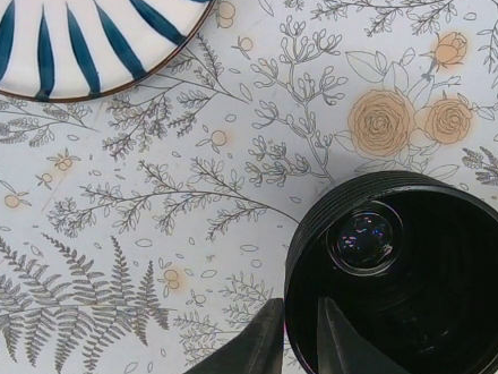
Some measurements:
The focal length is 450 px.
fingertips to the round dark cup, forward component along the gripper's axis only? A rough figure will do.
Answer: 6 centimeters.
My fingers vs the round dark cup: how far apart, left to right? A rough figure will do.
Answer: 6 centimeters to the right.
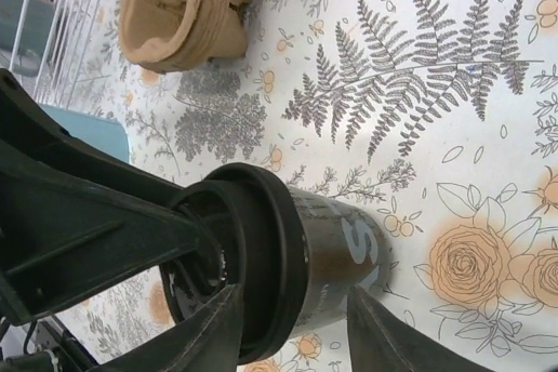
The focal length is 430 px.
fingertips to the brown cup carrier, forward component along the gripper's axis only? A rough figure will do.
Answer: 20 centimeters.
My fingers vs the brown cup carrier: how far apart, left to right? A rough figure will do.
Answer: 6 centimeters to the left.
